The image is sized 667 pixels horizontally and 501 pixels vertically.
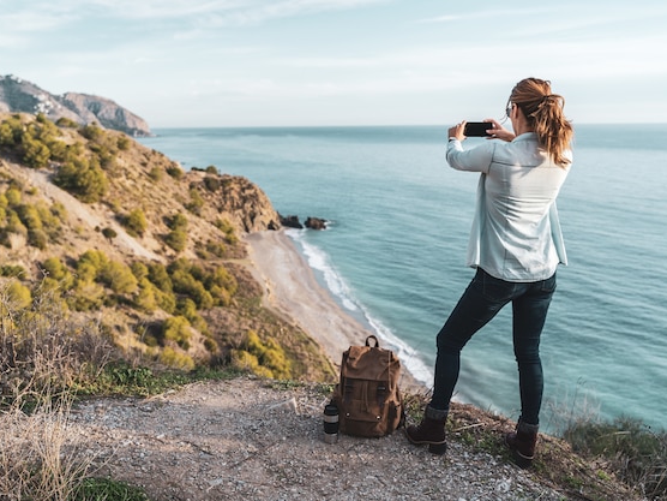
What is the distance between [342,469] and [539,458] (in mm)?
1664

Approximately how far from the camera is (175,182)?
3932cm

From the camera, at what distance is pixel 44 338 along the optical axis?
598 cm

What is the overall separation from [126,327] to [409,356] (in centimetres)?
1062

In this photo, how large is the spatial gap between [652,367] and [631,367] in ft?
2.60

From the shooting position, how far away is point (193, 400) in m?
5.78

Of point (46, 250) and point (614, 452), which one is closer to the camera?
point (614, 452)

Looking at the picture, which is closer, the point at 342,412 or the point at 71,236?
the point at 342,412

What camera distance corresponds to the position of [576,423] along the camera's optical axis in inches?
267

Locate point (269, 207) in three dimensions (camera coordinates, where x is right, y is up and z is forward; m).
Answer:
(-5.73, 3.86, 48.30)

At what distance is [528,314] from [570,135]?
1267mm

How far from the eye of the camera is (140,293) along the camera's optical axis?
65.2 feet

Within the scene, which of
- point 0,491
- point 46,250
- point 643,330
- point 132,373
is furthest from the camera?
point 643,330

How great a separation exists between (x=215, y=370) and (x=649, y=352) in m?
22.1

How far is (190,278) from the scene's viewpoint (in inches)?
926

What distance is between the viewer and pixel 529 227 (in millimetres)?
3612

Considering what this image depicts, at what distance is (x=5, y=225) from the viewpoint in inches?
745

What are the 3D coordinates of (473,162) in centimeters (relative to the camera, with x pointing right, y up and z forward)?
(91, 57, 349)

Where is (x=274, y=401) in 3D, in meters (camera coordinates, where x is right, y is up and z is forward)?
(-0.64, -1.63, 5.81)

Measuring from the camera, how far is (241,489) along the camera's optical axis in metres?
3.93

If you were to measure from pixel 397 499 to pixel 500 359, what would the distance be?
63.7 feet

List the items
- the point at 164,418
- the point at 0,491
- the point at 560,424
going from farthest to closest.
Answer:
the point at 560,424
the point at 164,418
the point at 0,491

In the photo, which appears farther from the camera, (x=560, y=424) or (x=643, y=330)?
(x=643, y=330)
